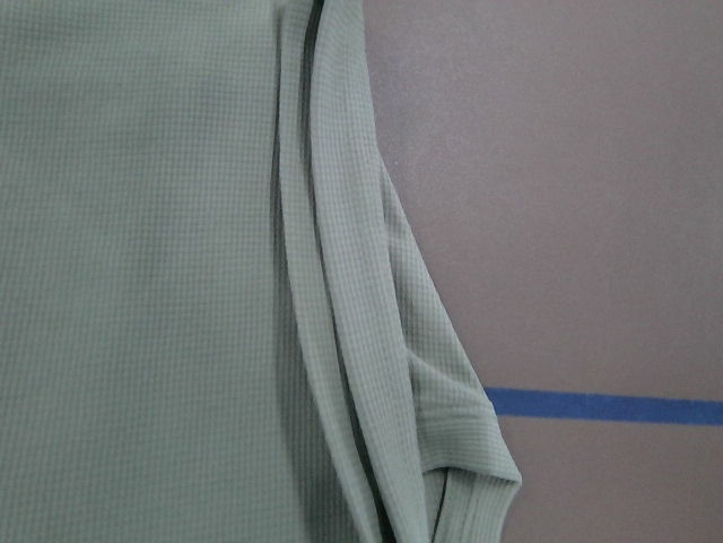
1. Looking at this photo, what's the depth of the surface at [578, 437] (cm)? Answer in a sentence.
The depth is 19.8 centimeters.
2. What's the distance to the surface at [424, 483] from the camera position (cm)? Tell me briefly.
Roughly 17.7 centimeters from the viewpoint.
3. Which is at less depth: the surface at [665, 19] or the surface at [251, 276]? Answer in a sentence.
The surface at [251, 276] is in front.
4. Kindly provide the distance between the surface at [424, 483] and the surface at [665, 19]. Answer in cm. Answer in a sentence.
The distance is about 25.2 centimeters.
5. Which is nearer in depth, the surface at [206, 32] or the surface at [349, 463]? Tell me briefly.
Closer: the surface at [349, 463]
